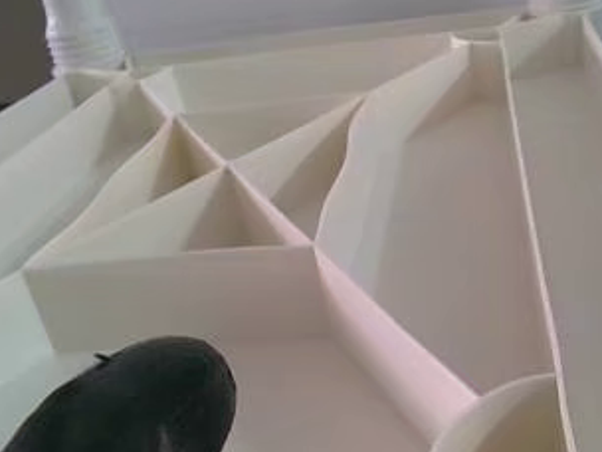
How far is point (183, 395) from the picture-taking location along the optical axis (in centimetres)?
8.9

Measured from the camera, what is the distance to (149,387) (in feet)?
0.28

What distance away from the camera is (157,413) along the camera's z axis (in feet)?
0.27

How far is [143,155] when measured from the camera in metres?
0.38

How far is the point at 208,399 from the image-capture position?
9.5cm

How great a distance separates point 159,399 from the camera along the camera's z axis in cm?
8.5

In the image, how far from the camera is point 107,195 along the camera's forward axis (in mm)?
342
